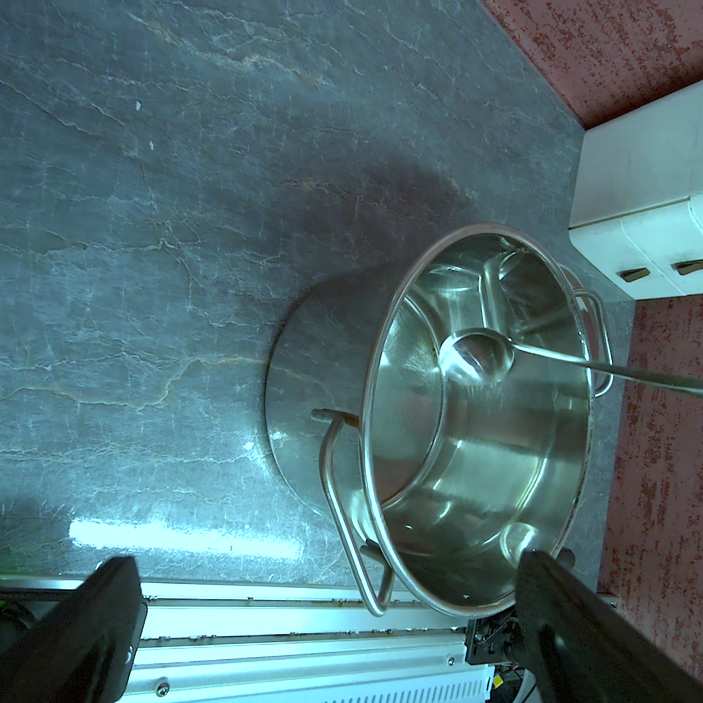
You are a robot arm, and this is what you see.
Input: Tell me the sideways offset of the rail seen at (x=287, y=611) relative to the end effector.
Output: 3.9 cm to the left
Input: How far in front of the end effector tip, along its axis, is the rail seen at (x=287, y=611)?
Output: 17.2 cm
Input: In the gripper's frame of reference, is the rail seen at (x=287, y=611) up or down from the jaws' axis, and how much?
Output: 29.8 cm down
